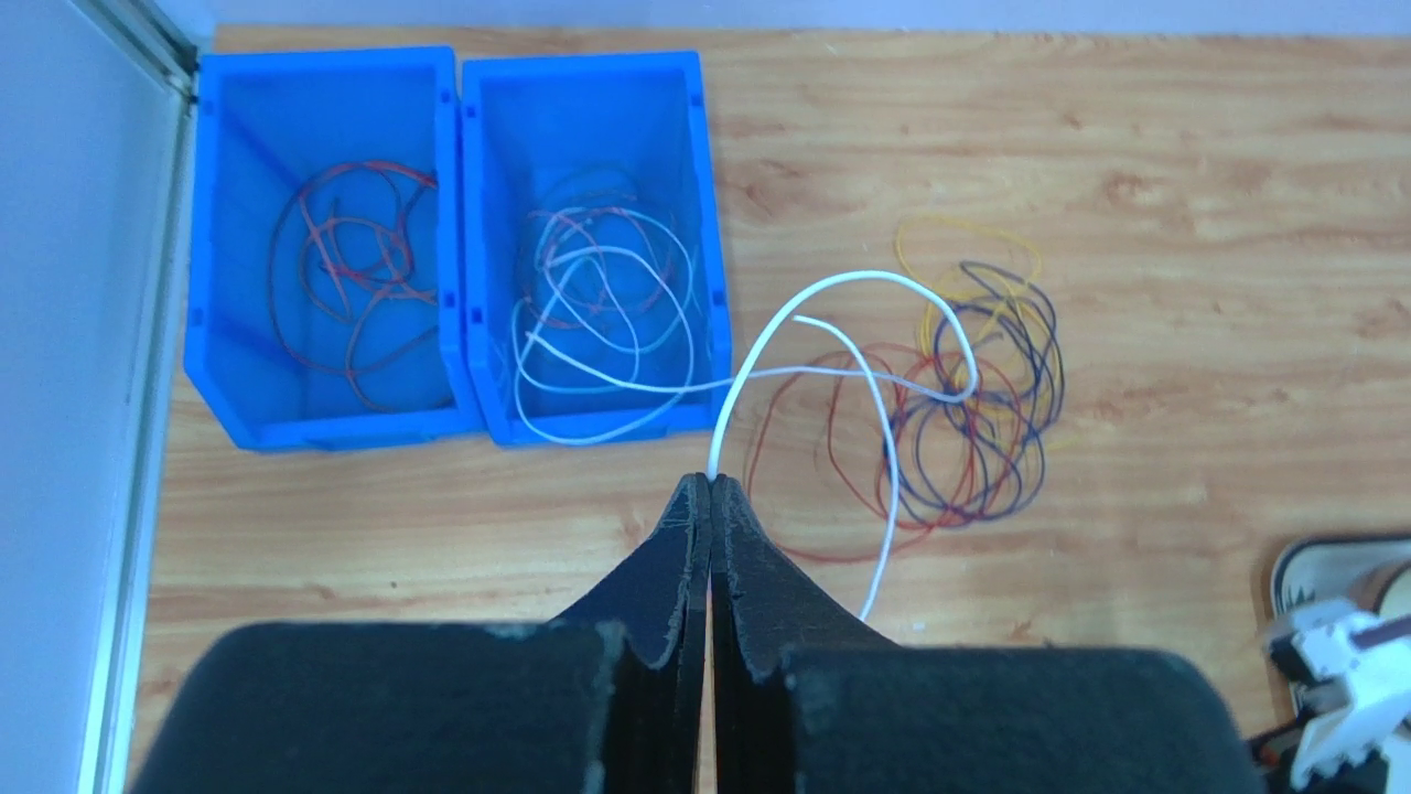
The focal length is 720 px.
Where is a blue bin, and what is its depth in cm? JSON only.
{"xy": [585, 122], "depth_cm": 50.6}
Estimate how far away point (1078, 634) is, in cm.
51.2
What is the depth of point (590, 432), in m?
0.46
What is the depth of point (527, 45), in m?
0.59
